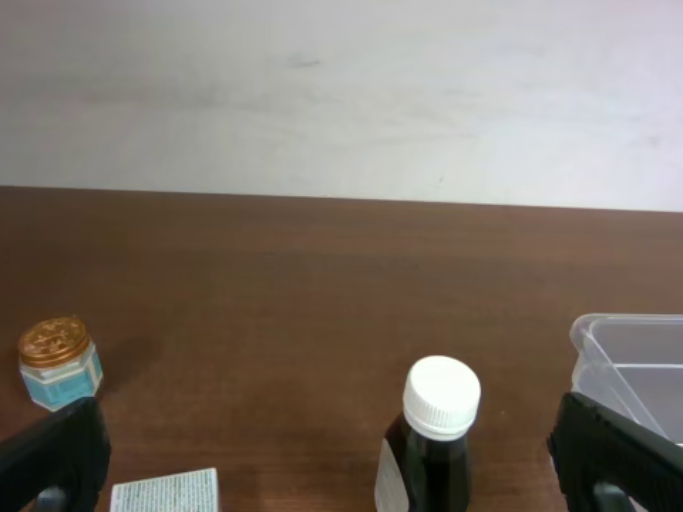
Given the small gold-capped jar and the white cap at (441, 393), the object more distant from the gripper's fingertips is the small gold-capped jar.
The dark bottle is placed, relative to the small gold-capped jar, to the right in this shot.
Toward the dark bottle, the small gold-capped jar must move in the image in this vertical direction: down.
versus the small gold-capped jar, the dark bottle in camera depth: closer
